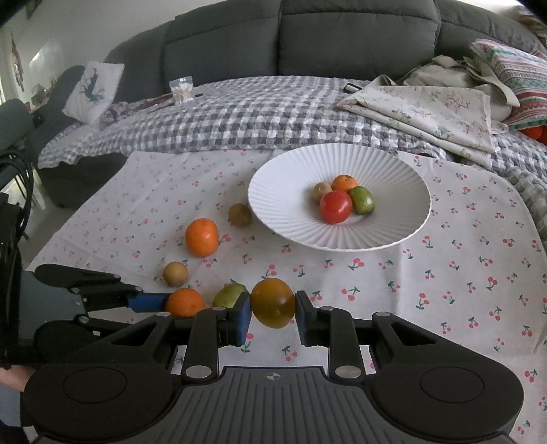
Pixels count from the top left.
- measured depth of the spot at column 62, row 193: 972 mm.
- the spot at column 420, row 51 distance to camera: 559 mm.
- the spot at column 310, row 333 depth (from camera): 94 mm.
- sensor-to-spot at column 454, row 151 distance: 331 mm.
- estimated depth of the spot at column 259, row 121: 450 mm.
